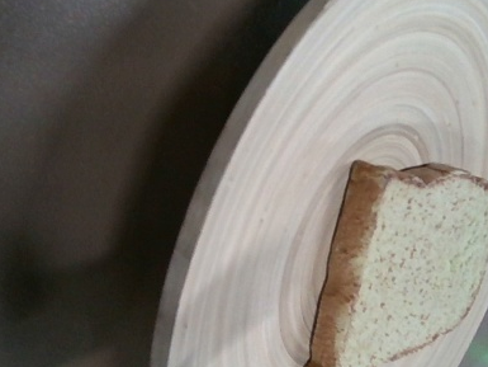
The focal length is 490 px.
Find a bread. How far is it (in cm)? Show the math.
Pixel: (415, 234)
Endpoints: (382, 364), (432, 164)
Size in pixels = √((432 - 382)² + (364 - 164)²) = 206 px
Actual size ≈ 11.1 cm
Distance from the camera = focal length × actual size / size in pixels = 490 × 11.1 / 206 = 26.4 cm
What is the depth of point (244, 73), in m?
0.178
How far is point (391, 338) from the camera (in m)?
0.267
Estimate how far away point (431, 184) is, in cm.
24.7
